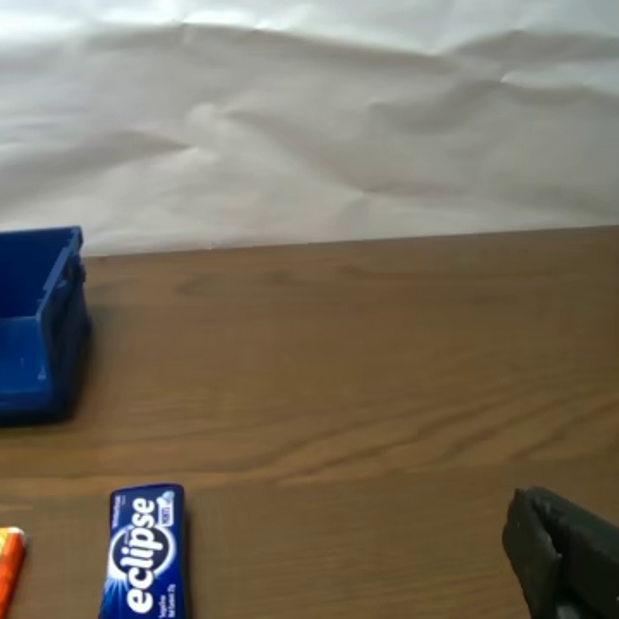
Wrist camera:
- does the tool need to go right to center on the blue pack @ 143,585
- Nope.
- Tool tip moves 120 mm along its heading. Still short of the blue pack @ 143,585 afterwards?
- Nope.
